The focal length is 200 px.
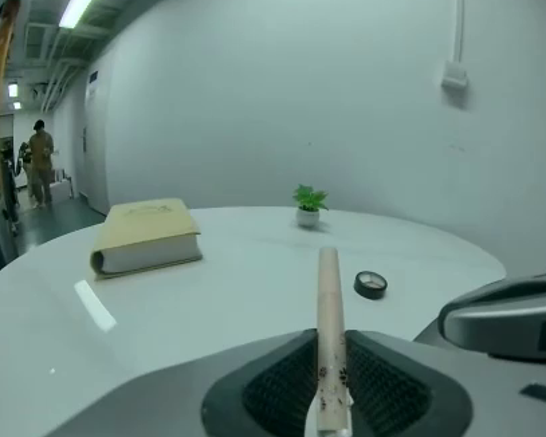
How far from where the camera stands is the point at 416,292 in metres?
0.256

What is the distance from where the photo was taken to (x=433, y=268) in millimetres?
325

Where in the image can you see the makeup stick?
[328, 326]

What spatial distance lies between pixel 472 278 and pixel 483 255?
0.232m

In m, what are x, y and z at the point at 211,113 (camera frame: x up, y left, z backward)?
(0.602, 0.375, -1.132)

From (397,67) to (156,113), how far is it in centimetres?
162.5

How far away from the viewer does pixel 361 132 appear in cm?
72.1

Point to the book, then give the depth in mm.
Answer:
[149, 233], 306 mm

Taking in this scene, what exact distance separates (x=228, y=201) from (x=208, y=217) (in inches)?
26.45

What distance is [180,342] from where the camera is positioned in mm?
185

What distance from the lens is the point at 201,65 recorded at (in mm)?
1103

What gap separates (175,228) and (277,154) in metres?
0.722

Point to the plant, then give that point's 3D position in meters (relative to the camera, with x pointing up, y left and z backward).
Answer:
(310, 207), at (0.029, -0.091, -0.495)

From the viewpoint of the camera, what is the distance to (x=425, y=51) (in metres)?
0.502

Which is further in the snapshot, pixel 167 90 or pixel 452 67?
pixel 167 90

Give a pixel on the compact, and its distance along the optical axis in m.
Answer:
(370, 284), 0.255 m

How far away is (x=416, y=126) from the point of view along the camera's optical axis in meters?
0.599

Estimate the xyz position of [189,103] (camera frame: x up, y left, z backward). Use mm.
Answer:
(720, 554, -1219)

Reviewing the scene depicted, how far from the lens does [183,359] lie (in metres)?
0.167

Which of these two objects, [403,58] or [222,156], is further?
[222,156]

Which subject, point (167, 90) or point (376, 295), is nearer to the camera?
point (376, 295)
